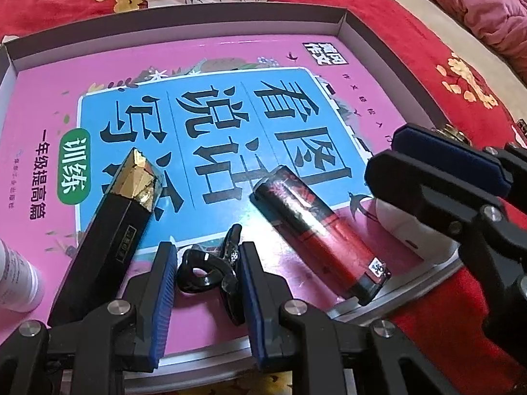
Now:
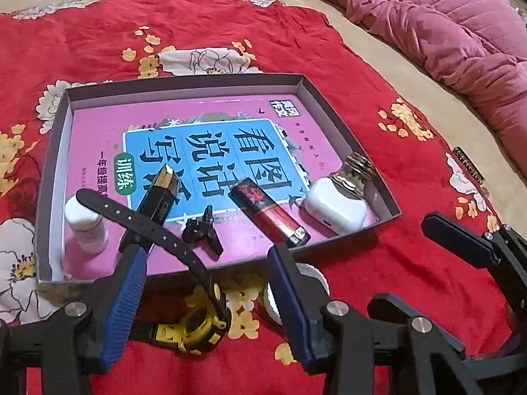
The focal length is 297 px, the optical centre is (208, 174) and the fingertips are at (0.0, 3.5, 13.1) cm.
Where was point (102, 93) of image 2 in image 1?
[57, 43]
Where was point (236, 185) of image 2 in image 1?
[264, 181]
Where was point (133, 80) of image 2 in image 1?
[101, 17]
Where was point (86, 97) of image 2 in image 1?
[35, 51]
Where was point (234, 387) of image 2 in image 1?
out of view
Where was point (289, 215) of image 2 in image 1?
[355, 234]
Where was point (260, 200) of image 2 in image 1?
[308, 210]
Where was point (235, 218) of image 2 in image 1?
[263, 244]
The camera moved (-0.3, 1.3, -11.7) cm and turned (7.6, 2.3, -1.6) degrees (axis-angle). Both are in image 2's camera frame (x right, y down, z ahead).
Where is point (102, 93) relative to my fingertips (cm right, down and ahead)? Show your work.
In image 1: (57, 43)
Lens distortion: too large to triangulate
Depth by eye ~ 31.6 cm
Right of the camera ~ -12.2 cm
Down from the camera ~ -9.2 cm
Offset = (right, down, depth) - fingertips = (-12.2, -9.2, 31.6) - (0.0, 3.5, 13.1) = (-12.2, -12.7, 18.5) cm
Is that point where the fingertips would close? no
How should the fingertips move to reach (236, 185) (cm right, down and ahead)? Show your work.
In image 1: (264, 181)
Lens distortion: small
Without the rotation = (264, 181) rotated by (-7.6, -2.3, 1.6) degrees = (252, 222)
Parallax in y = 222 - 185 = 37 px
Pixels from centre = 222 - 174 = 48 px
Depth = (focal length * move down - pixels from centre * move ahead) / parallax = (297 * 1.3 - 48 * (-11.7)) / 37 = (386.1 - (-561.6)) / 37 = 947.7 / 37 = 25.6 cm
Right of the camera = (x - centre x) * depth / focal length = (236 - 208) * 25.6 / 297 = 2.4 cm
Down from the camera = (y - centre y) * depth / focal length = (185 - 174) * 25.6 / 297 = 0.9 cm
Offset = (right, down, depth) - fingertips = (2.4, 0.9, 25.6) - (0.0, 3.5, 13.1) = (2.4, -2.6, 12.5) cm
Is that point where the fingertips would close? no
